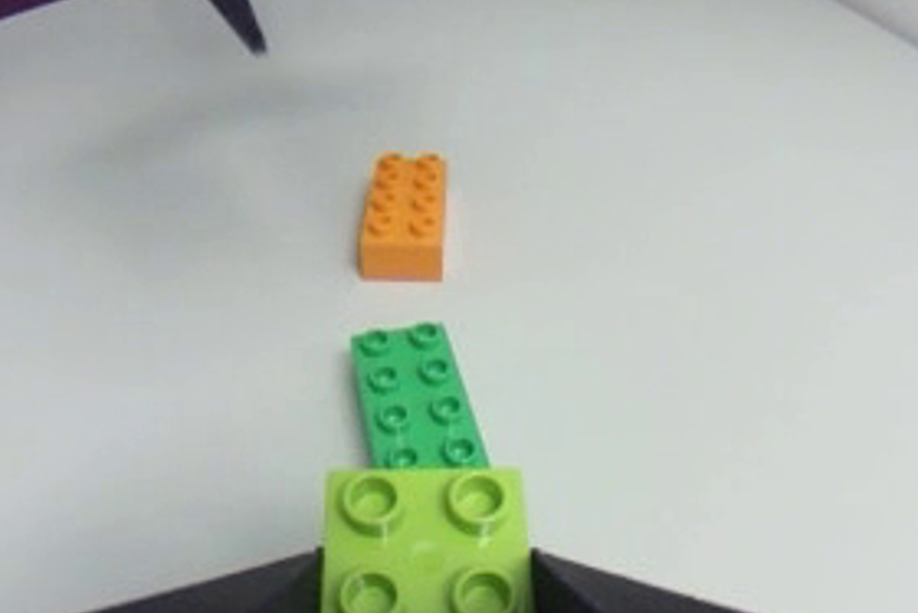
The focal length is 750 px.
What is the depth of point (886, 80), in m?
0.48
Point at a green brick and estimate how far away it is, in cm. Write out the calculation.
Pixel: (408, 378)
Opposite edges: (363, 410), (463, 392)
Apparent span = √((463 - 363)² + (410 - 392)²) = 102 px
Real span ≈ 3.1 cm
Distance from the camera = focal length × real span / apparent span = 750 × 3.1 / 102 = 22.8 cm
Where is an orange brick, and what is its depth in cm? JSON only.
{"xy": [408, 195], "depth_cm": 29.9}
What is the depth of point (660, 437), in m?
0.24
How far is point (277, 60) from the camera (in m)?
0.45
